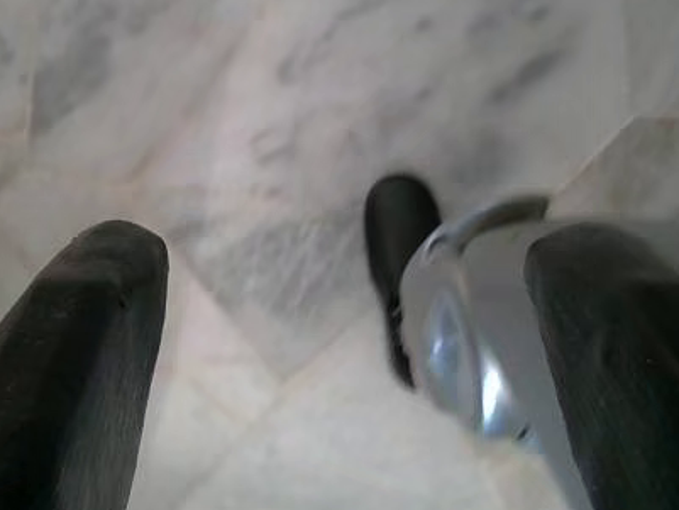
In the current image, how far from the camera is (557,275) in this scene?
0.10 metres

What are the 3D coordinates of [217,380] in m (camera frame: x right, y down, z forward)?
(-0.116, 0.119, 0.655)

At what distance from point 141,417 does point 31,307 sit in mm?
26

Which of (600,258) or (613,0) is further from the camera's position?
(613,0)

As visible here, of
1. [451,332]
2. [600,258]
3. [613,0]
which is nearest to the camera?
[600,258]

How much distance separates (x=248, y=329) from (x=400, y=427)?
169mm

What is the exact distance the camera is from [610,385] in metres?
0.08

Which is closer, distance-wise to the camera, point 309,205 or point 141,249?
point 141,249

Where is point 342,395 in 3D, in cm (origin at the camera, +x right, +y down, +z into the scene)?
(0.3, 13.1, 65.3)

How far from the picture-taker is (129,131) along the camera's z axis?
622mm

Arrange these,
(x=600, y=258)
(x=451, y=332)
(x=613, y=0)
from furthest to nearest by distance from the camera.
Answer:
(x=613, y=0), (x=451, y=332), (x=600, y=258)

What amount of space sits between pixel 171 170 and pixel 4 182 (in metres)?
0.16

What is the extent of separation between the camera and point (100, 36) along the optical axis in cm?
61.0

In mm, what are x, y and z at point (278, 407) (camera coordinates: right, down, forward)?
(-58, 144, 656)

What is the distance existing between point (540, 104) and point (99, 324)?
0.60 m

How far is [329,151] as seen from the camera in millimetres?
623

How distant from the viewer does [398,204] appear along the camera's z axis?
2.000 ft

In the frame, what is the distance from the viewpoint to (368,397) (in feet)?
2.14

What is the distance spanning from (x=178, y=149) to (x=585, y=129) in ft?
1.21

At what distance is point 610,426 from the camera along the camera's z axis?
0.264 feet

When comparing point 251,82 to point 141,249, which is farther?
point 251,82

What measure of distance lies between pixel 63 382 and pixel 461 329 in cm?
24.0

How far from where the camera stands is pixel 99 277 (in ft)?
0.25
